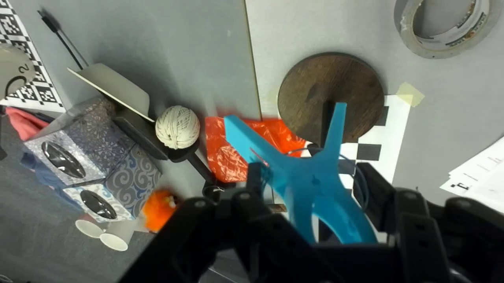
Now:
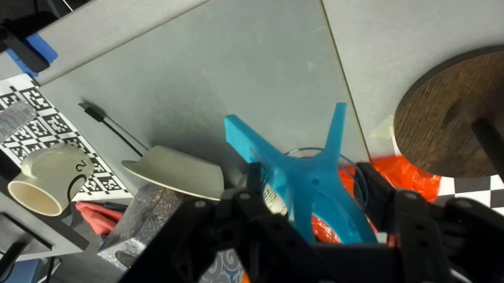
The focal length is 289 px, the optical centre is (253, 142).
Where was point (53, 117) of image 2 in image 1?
[7, 17]
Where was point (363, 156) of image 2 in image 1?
[257, 114]
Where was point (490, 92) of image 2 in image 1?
[334, 82]
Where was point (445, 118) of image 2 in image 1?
[308, 95]
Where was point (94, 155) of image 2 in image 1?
[38, 64]
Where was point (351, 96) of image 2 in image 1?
[254, 65]
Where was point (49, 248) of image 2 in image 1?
out of view
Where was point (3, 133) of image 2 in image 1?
out of view
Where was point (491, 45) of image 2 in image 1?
[339, 51]
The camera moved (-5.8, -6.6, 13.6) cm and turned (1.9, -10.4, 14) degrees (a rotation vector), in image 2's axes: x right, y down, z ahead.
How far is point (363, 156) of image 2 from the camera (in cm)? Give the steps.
Match in image 1: (257, 114)
Lens distortion: small
Without the rotation = (257, 114) rotated by (-1.9, 10.4, -14) degrees = (304, 117)
Disparity in x = 304 - 363 = -59 px
Pixels from centre = 304 - 253 = 51 px
Depth = (focal length * move right - pixels from centre * move ahead) / disparity = (289 * (-5.8) - 51 * 13.6) / (-59) = (-1676.2 - 693.6) / (-59) = -2369.8 / (-59) = 40.2 cm
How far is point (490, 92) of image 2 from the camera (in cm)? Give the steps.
Match in image 1: (334, 82)
Lens distortion: small
Without the rotation = (334, 82) rotated by (-1.9, 10.4, -14) degrees = (376, 63)
Disparity in x = 376 - 490 = -114 px
Pixels from centre = 376 - 253 = 123 px
Depth = (focal length * move right - pixels from centre * move ahead) / disparity = (289 * (-5.8) - 123 * 13.6) / (-114) = (-1676.2 - 1672.8) / (-114) = -3349 / (-114) = 29.4 cm
